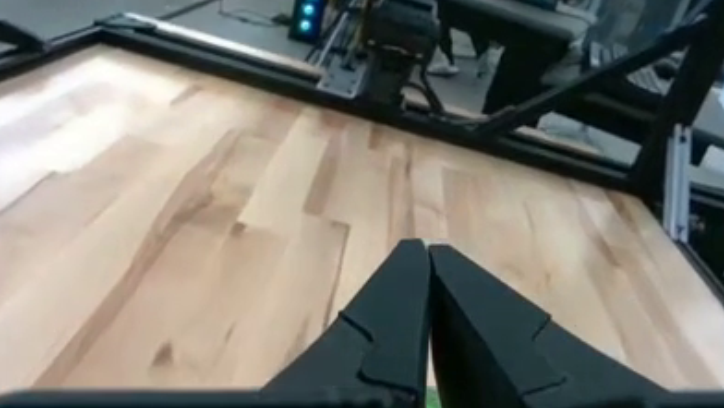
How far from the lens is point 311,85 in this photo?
743 millimetres

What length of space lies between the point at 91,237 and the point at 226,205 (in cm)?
11.1

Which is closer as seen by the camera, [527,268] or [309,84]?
[527,268]

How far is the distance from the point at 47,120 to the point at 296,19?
10.730 feet

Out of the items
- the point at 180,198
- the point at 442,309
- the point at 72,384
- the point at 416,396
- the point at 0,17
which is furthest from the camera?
the point at 0,17

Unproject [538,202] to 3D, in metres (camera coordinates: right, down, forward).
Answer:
(0.198, -0.003, 0.669)

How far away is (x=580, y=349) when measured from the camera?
68 millimetres

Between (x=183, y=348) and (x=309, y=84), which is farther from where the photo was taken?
(x=309, y=84)

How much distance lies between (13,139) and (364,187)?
0.307 meters

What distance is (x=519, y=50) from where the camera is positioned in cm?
102.8

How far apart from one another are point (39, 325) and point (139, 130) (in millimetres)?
264

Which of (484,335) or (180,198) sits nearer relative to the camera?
(484,335)

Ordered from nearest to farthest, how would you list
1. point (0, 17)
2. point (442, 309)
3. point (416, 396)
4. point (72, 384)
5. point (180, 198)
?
point (416, 396) < point (442, 309) < point (72, 384) < point (180, 198) < point (0, 17)

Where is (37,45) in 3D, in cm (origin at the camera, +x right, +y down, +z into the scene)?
(-33.6, -16.5, 61.2)

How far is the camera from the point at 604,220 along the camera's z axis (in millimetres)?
671

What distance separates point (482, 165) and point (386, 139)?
0.393 feet

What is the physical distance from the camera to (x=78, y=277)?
37.8 cm

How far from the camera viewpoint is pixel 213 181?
0.519 meters

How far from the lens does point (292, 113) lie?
2.279 ft

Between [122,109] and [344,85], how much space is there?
0.285 metres

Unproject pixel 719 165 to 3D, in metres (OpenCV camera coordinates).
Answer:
(0.540, -0.059, 0.884)

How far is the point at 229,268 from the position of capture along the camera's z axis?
0.429 metres

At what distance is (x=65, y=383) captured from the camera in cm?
31.4
